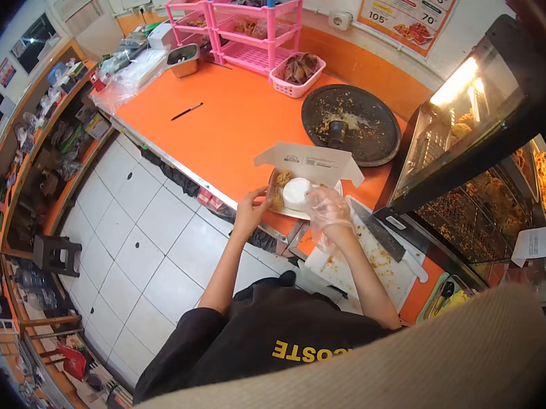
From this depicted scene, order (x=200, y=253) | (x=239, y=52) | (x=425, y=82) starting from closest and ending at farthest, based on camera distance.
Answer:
(x=425, y=82) → (x=239, y=52) → (x=200, y=253)

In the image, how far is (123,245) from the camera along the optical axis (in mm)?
1370

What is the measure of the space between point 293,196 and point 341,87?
466 millimetres

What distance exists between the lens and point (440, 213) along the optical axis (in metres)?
0.46

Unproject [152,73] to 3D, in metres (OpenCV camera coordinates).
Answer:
(-0.577, -0.620, 0.731)

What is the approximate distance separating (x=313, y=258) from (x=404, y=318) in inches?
14.85

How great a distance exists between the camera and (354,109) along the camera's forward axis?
0.67 m

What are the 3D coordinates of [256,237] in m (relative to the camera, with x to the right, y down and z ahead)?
(-0.101, 0.202, 1.270)

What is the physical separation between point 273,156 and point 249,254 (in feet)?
3.24

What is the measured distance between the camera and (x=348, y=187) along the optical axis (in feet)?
2.00

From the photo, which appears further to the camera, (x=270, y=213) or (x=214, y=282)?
(x=270, y=213)

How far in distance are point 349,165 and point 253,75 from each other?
21.84 inches

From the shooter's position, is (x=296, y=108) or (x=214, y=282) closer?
(x=214, y=282)

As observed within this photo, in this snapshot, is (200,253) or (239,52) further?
(200,253)

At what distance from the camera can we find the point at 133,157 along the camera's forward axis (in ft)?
5.25

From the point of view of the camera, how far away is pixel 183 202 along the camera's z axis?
57.84 inches

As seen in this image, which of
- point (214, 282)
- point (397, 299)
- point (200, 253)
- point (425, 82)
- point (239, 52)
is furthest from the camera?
point (200, 253)

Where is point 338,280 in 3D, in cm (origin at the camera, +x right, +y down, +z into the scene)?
(17.9, 20.7, 52.6)

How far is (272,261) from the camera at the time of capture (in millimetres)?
1390

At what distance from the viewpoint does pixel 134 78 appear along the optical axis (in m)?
0.70

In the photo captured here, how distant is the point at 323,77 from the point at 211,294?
886 millimetres

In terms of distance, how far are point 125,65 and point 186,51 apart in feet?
1.12

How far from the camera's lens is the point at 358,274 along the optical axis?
359mm
